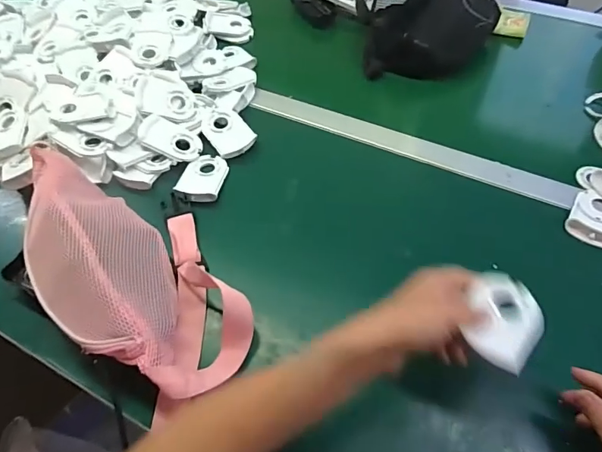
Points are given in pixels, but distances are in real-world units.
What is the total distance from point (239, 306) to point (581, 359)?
0.348 meters

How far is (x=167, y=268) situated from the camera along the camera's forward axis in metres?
0.475

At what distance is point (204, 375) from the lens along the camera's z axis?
419 millimetres

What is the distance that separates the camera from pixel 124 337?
0.396 metres

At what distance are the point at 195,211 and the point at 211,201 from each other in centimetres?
2.8

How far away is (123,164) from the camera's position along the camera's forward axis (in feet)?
1.963

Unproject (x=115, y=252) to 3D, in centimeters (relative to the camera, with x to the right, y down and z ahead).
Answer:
(-18.8, 2.7, 44.4)

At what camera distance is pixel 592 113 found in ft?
2.097

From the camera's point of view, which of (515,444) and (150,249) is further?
(150,249)

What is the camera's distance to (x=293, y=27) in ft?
3.050

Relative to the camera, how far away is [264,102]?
68.8 centimetres

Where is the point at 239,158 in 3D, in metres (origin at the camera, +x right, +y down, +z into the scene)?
(-0.086, -0.095, 0.618)

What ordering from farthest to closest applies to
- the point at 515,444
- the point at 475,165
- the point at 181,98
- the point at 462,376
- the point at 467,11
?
the point at 467,11
the point at 181,98
the point at 475,165
the point at 462,376
the point at 515,444

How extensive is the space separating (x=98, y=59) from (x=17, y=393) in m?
1.982

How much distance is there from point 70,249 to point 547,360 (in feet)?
1.612

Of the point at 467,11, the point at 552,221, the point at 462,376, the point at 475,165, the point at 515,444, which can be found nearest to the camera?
the point at 515,444

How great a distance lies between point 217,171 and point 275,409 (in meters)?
0.357

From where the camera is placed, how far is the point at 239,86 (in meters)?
0.683

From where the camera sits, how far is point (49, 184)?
0.487 metres

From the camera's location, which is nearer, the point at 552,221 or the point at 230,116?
the point at 552,221

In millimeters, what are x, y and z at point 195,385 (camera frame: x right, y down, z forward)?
(-98, 147, 404)

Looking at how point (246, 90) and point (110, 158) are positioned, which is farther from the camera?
point (246, 90)

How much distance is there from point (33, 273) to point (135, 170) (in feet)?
0.642
